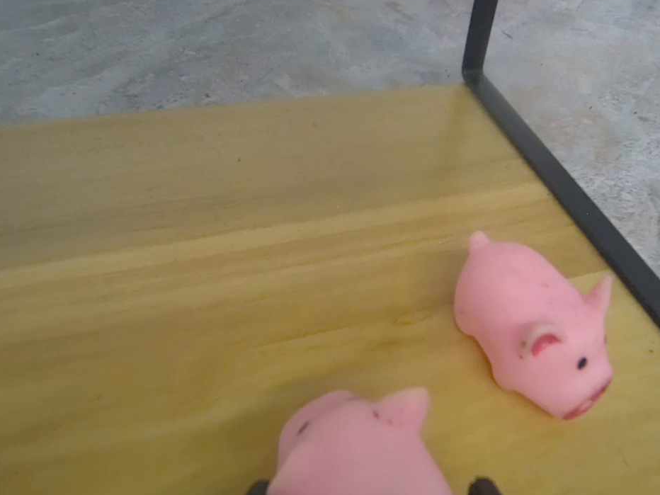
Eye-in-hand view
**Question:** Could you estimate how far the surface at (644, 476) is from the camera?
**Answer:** Approximately 11.7 cm.

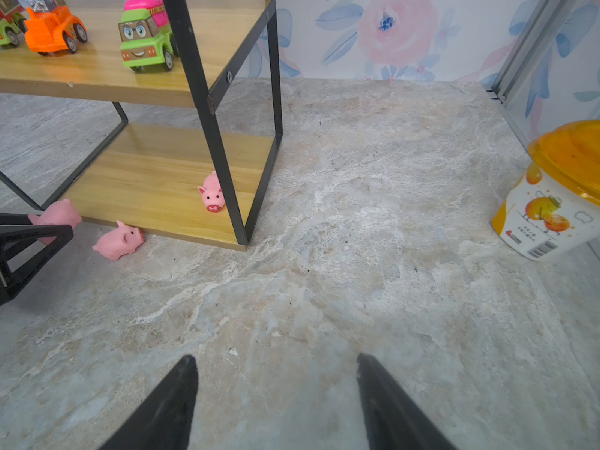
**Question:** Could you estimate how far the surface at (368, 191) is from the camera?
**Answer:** Approximately 35.7 cm.

